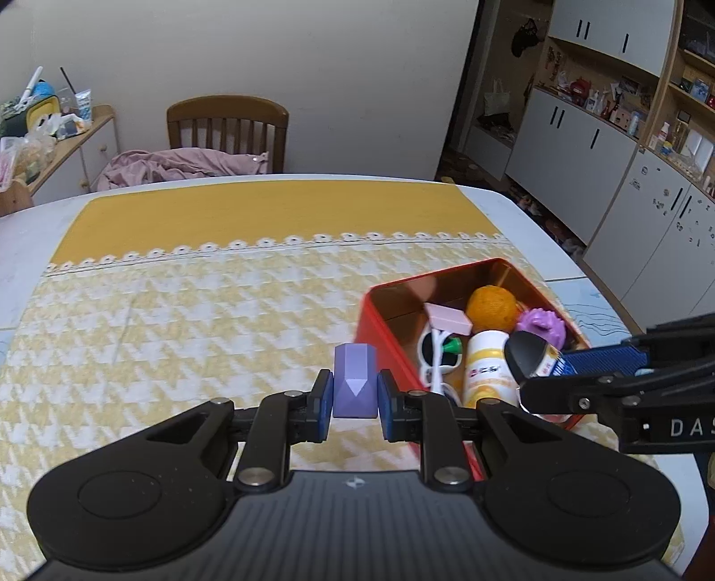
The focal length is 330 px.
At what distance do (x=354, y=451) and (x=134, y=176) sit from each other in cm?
88.8

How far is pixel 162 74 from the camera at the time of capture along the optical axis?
0.776 m

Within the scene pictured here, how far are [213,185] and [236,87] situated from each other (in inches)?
27.12

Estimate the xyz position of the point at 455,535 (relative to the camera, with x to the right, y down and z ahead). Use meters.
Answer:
(0.017, 0.040, 0.044)

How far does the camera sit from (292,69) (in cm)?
91.6

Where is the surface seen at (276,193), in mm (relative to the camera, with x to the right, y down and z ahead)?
(-117, -158, 483)

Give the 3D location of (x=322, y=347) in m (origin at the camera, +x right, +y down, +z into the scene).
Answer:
(-0.029, 0.045, 0.302)

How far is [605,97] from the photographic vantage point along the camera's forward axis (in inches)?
61.92

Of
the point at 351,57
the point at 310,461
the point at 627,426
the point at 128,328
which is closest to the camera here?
the point at 627,426

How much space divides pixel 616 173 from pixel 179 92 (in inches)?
88.48

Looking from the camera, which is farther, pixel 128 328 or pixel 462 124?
pixel 462 124

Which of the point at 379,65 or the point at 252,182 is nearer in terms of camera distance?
the point at 252,182

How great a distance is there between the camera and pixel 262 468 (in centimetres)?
6.1

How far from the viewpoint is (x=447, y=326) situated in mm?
297

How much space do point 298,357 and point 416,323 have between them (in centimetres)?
12.0

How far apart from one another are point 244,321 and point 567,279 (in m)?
0.468

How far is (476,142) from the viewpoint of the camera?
2.695 meters

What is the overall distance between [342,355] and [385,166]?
50.31 inches

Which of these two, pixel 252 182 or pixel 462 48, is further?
pixel 462 48

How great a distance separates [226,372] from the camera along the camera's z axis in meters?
0.267

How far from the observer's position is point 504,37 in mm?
2077

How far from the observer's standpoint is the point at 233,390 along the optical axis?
25.7 cm

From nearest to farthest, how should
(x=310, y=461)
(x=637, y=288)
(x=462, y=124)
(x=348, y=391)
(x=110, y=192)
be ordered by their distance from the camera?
(x=348, y=391) → (x=310, y=461) → (x=110, y=192) → (x=637, y=288) → (x=462, y=124)
